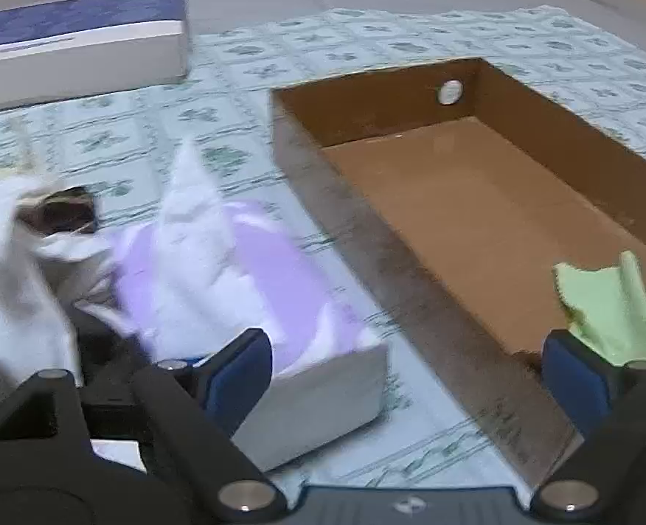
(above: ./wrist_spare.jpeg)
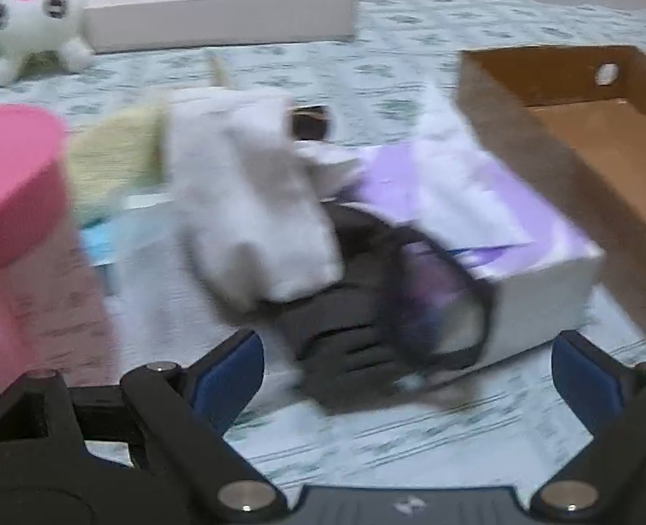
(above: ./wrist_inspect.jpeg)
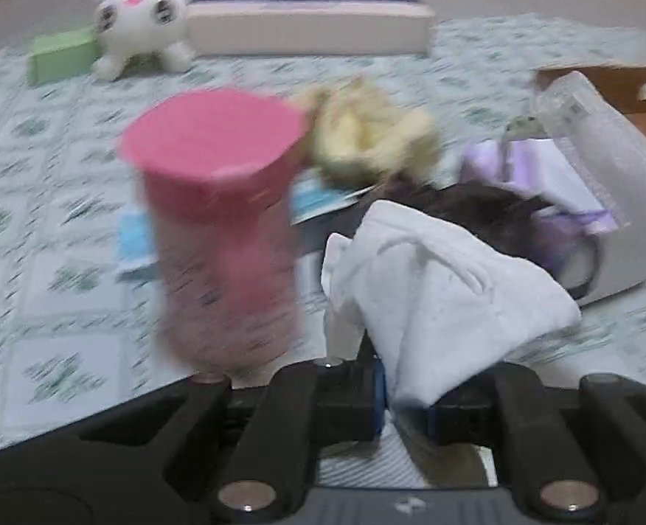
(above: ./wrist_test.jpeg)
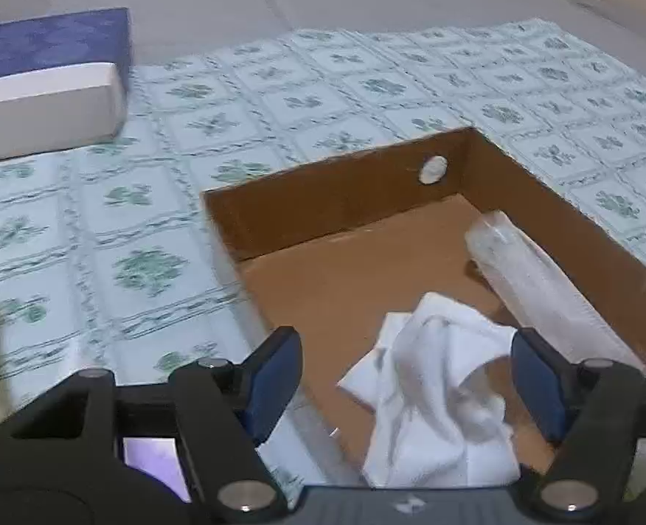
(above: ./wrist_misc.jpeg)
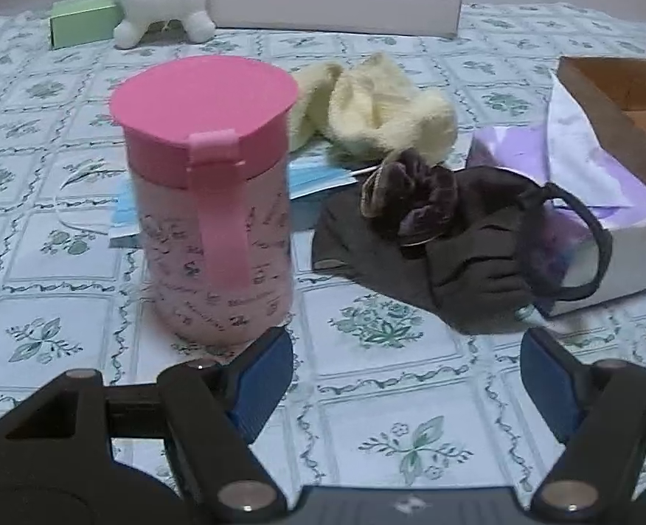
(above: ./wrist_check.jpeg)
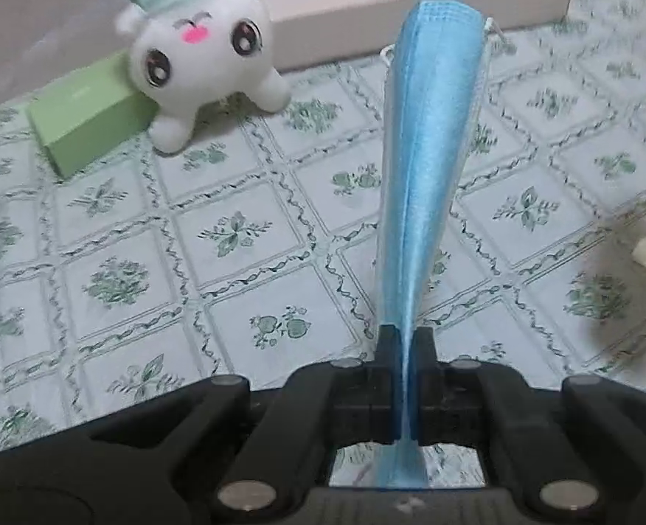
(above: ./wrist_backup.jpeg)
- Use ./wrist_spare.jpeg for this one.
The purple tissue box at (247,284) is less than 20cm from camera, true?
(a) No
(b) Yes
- a
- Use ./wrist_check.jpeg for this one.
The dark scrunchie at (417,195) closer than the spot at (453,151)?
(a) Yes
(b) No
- a
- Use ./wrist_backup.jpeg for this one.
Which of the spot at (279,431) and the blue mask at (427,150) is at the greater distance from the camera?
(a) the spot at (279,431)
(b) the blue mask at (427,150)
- b
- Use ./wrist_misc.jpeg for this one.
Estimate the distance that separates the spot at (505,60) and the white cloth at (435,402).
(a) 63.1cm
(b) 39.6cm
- a
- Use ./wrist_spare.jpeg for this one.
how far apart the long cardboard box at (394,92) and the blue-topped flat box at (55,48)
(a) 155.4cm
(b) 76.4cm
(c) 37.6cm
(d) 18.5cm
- c
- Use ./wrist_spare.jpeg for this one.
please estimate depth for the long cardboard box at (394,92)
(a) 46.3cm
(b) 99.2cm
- a
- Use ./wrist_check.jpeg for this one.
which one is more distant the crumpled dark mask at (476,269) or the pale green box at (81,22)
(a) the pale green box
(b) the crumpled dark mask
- a
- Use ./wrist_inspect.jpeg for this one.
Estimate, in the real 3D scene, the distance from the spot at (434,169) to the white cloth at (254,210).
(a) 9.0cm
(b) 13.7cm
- a
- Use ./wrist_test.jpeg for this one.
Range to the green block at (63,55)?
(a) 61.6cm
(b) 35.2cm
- a
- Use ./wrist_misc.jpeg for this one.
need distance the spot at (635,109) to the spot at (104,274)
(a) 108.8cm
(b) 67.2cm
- b
